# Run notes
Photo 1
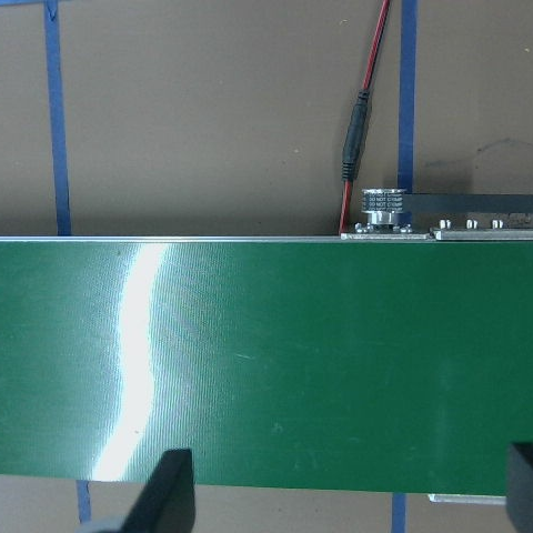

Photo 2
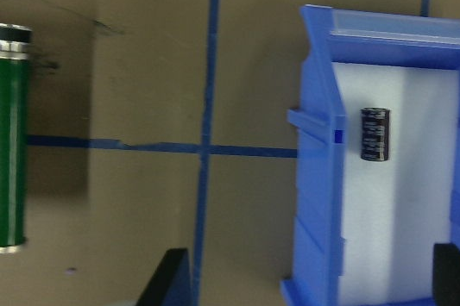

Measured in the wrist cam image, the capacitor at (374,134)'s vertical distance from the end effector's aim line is 4 millimeters up.
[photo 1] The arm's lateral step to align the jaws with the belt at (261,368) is 40 millimeters to the left.
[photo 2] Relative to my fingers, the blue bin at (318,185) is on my right.
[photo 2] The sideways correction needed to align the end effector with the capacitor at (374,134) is 90 millimeters to the right.
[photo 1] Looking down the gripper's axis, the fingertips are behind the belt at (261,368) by 139 millimeters.
